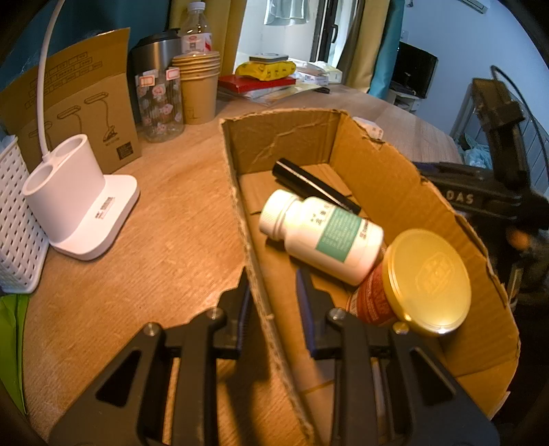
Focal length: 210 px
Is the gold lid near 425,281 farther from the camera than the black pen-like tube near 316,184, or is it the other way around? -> the black pen-like tube
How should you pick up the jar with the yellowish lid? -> I should grip it firmly around its sides rather than by the lid, in case the lid is loose, and lift it slowly.
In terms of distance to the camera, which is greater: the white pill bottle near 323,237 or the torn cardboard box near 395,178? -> the torn cardboard box
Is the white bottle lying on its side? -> Yes, it's on its side.
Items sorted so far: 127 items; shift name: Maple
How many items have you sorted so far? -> I have sorted 127 items so far.
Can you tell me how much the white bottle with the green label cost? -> No, I can't tell what it cost from what I see.
